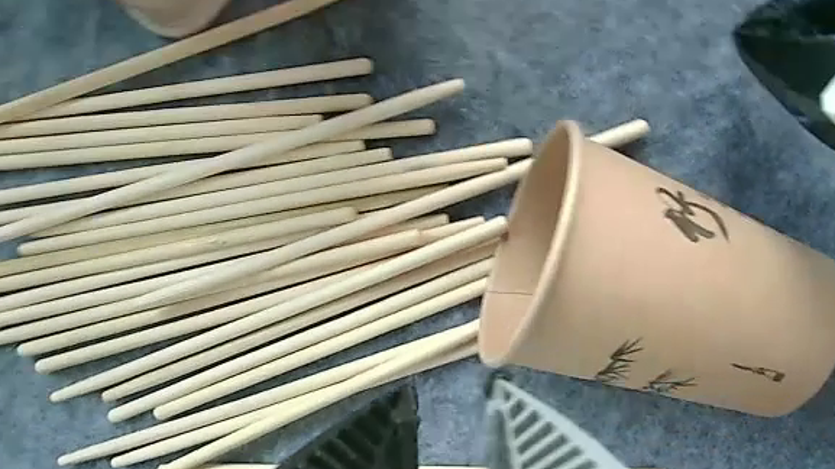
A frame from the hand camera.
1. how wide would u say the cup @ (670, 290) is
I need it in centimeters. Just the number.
5.8
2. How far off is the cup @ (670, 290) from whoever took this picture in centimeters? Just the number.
16.8
